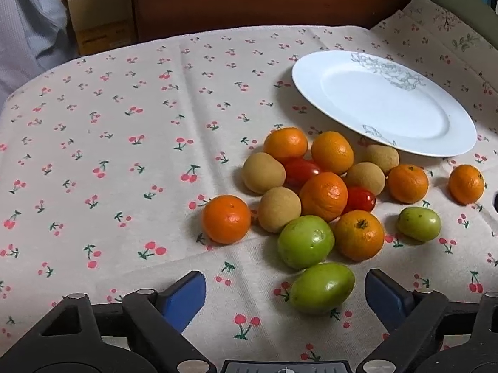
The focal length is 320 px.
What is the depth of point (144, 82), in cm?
30.0
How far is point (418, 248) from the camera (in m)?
0.205
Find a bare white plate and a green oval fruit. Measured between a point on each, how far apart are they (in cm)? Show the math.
Bare white plate: pixel (374, 96), depth ~ 31.8 cm
Green oval fruit: pixel (417, 222), depth ~ 19.8 cm
Gap across the image ~ 12.6 cm
Depth gap = 31.8 - 19.8 = 12.0 cm
Distance = sqrt(gap across the image**2 + depth gap**2) = sqrt(12.6**2 + 12.0**2) = 17.4 cm
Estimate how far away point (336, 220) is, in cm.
20.7
